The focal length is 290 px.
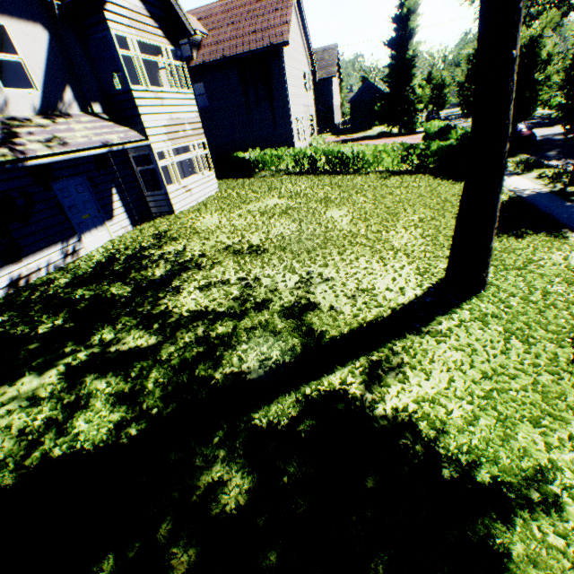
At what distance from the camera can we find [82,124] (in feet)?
29.2

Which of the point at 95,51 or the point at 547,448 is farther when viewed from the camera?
the point at 95,51

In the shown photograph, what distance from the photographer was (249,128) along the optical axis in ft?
71.2

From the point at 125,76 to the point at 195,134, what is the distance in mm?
3853

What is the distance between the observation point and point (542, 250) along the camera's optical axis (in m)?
7.68

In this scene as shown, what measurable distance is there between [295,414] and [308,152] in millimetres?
17129

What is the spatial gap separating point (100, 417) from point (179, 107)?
42.2 feet

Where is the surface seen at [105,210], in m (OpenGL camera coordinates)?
(-6.42, 2.71, -10.15)

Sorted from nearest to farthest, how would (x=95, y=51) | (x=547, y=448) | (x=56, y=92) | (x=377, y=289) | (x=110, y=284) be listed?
(x=547, y=448)
(x=377, y=289)
(x=110, y=284)
(x=56, y=92)
(x=95, y=51)

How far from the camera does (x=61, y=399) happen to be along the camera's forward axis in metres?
4.18

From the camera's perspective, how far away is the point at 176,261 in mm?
8211

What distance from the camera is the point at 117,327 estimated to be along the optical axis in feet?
18.6

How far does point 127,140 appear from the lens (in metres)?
9.59

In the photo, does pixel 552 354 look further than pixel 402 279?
No

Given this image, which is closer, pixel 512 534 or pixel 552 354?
pixel 512 534

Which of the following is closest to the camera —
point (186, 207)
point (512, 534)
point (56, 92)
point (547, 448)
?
point (512, 534)

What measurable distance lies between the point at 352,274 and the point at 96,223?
8836 mm

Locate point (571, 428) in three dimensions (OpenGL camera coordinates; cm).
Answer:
(362, -180, -365)

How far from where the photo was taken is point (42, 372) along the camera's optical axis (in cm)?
479

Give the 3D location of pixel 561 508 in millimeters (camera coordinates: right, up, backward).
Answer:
(2763, -2231, -2885)

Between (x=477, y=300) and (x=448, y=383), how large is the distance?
2.62 meters

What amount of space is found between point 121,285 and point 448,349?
7347mm

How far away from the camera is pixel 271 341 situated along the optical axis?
5051mm
